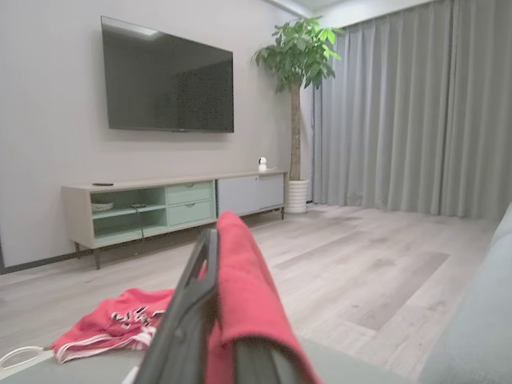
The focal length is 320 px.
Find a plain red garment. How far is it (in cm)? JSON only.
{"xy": [119, 326], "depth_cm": 52.8}
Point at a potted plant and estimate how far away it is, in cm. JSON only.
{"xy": [297, 57], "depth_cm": 316.2}
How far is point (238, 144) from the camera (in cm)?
320.9
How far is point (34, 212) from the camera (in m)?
2.056
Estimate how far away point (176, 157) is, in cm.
273.0
